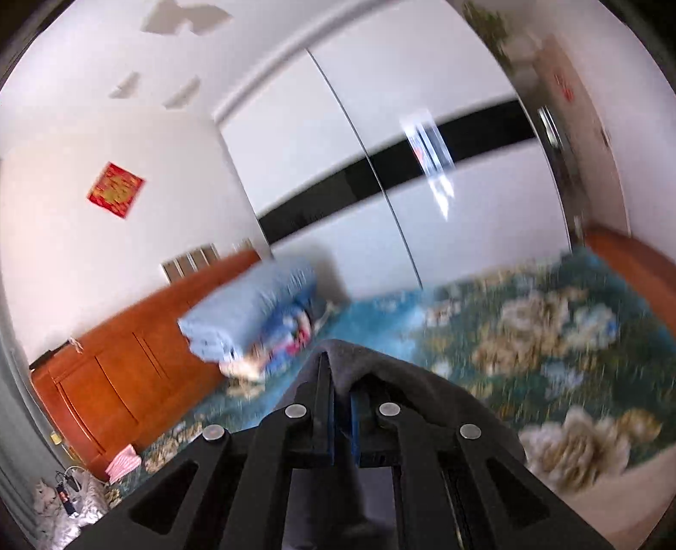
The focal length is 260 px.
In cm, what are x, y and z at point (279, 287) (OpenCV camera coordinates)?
(-29.0, 5.9, 129.7)

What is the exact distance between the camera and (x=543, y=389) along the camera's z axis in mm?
436

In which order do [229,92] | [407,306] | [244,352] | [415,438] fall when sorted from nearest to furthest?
[415,438] < [244,352] < [407,306] < [229,92]

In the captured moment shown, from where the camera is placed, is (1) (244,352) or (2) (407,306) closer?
(1) (244,352)

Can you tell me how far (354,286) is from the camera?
188.8cm

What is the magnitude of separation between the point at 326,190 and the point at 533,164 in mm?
1335

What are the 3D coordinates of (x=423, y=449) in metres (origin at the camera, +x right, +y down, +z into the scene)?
(0.024, 0.047, 0.058)

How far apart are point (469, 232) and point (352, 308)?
84.4 centimetres

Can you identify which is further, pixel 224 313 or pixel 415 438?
pixel 224 313

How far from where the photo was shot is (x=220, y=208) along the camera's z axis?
6.090ft

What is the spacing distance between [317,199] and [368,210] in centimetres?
38.2

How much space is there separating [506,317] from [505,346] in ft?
0.557

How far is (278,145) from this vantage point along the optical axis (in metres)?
1.766

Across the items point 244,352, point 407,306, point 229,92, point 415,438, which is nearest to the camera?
point 415,438

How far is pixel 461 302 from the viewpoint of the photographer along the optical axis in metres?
1.052

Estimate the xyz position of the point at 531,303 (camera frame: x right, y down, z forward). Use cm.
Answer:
(70.8, 9.1, 77.2)

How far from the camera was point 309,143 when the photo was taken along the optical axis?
165.8 cm

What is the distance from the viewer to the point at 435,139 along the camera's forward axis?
130.4 centimetres

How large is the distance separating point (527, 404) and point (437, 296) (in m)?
0.818

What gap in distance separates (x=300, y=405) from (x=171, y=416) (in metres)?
1.426

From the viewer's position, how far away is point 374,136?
4.774 ft

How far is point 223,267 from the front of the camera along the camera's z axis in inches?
64.08
